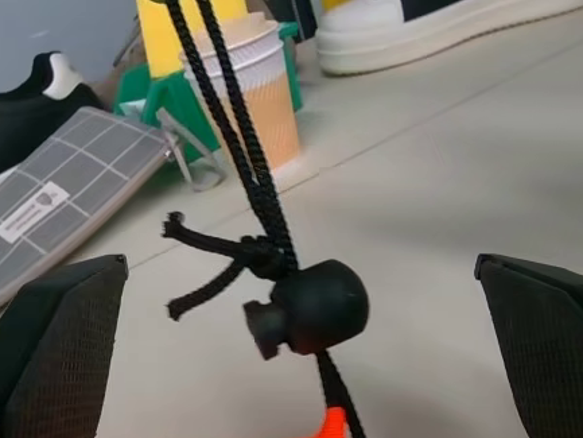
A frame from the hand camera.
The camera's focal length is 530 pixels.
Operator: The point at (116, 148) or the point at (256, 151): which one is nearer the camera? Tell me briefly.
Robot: The point at (256, 151), I think.
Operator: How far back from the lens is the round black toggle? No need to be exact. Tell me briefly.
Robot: Around 9 centimetres.
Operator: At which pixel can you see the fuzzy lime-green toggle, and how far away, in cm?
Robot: I can't see the fuzzy lime-green toggle here.
